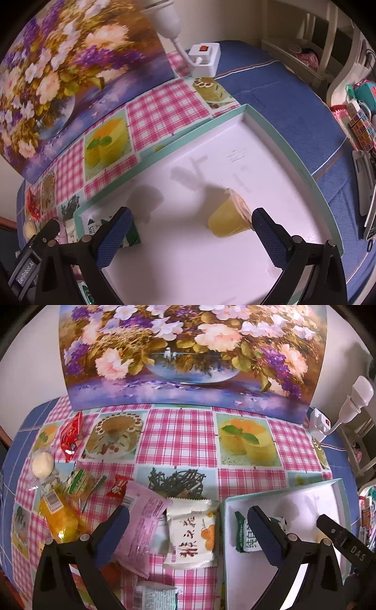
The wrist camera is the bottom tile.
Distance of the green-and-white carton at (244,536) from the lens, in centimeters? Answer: about 14.1 cm
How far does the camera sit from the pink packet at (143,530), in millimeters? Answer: about 135 mm
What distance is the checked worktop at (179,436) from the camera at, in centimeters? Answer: about 23.2 cm
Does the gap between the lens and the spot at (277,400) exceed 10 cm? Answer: yes
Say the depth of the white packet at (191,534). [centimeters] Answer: about 14.9 cm
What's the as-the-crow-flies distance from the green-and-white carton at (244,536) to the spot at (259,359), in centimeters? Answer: about 28.3 cm
